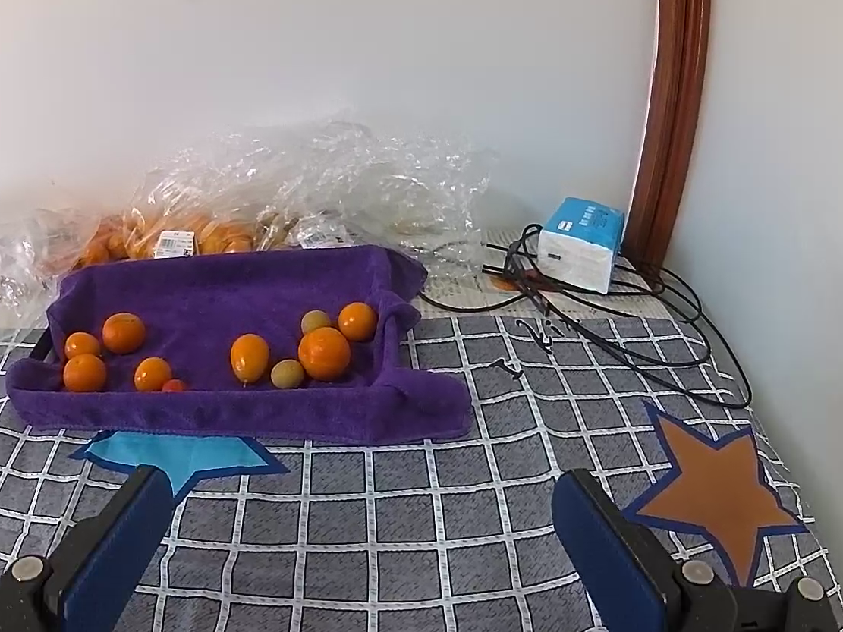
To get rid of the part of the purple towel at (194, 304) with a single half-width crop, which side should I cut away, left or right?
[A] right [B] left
[B]

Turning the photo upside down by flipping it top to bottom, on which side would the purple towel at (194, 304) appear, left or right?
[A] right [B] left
[B]

